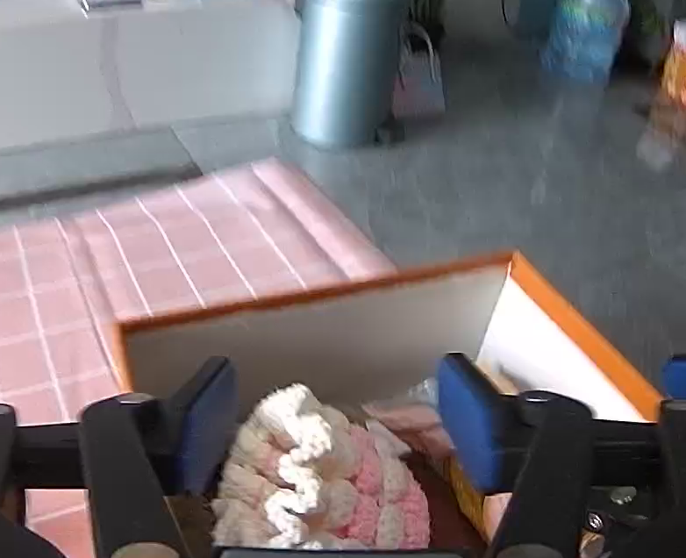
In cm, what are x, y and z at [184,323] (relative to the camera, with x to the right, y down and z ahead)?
(-6.7, 1.9, 27.4)

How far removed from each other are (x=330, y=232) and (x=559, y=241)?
0.969 metres

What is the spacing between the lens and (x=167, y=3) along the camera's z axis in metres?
1.385

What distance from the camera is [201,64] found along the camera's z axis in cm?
148.9

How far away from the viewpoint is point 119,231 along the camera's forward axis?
19.95 inches

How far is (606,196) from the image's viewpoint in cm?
157.5

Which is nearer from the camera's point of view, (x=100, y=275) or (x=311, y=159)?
(x=100, y=275)

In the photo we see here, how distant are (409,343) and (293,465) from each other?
0.143m

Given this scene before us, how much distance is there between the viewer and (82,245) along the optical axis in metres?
0.484

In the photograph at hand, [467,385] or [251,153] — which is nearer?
[467,385]

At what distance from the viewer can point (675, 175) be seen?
1757 millimetres

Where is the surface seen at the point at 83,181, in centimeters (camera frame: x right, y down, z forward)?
(-55.4, -20.1, 131.6)

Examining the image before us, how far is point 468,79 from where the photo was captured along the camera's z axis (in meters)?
2.082

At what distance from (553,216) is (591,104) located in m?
0.888

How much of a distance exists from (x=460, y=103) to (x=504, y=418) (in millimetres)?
1911

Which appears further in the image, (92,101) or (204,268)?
(92,101)

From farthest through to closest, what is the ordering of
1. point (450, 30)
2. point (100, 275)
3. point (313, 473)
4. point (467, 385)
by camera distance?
point (450, 30)
point (100, 275)
point (313, 473)
point (467, 385)

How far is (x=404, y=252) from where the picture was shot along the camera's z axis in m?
1.273

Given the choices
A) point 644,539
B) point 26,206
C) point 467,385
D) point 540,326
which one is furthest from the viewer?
point 26,206

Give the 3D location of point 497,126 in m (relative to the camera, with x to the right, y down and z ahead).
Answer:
(0.448, -0.433, 1.821)

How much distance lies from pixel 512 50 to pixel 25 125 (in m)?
1.782

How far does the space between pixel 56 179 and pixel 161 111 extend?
0.331 metres

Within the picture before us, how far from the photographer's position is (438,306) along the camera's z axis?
0.347 m
